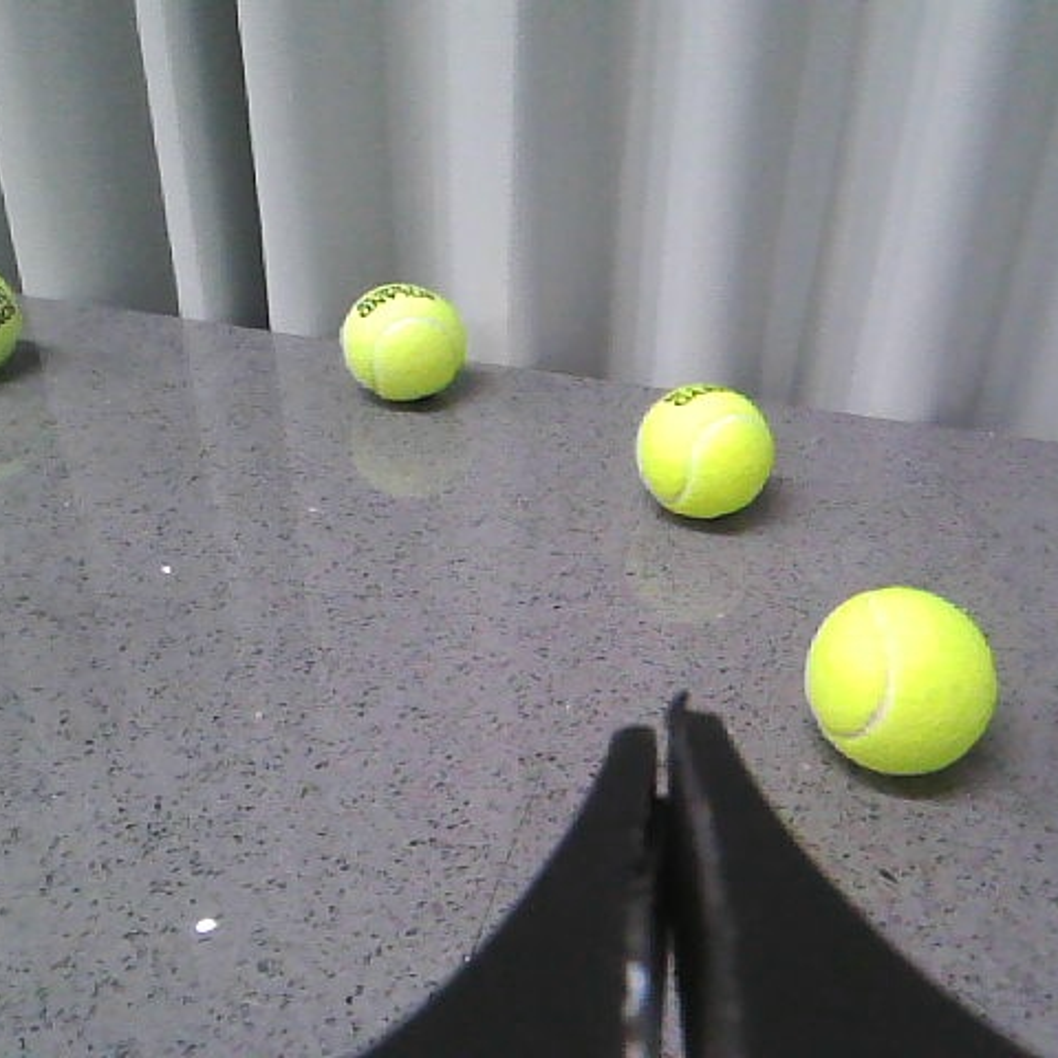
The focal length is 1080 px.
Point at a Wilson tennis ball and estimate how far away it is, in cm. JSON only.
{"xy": [400, 336], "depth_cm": 59.8}
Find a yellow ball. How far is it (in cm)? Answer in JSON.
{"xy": [900, 673], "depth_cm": 36.9}
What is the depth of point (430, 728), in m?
0.404
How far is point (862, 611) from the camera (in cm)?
39.0
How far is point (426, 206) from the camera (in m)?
0.678
